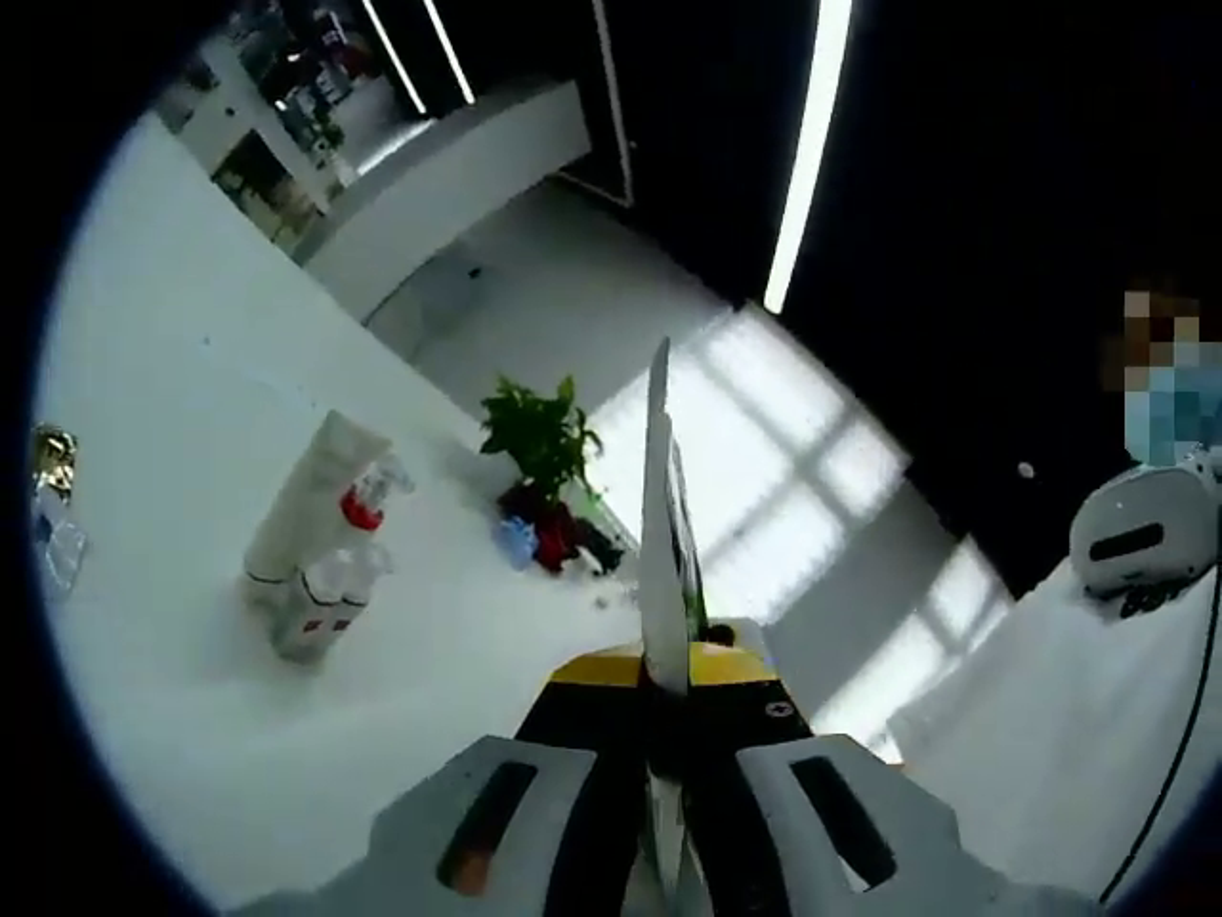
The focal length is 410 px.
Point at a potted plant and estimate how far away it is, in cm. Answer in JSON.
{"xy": [545, 434], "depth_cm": 106.2}
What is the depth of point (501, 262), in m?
2.83
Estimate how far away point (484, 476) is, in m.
1.15
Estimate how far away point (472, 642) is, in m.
0.47
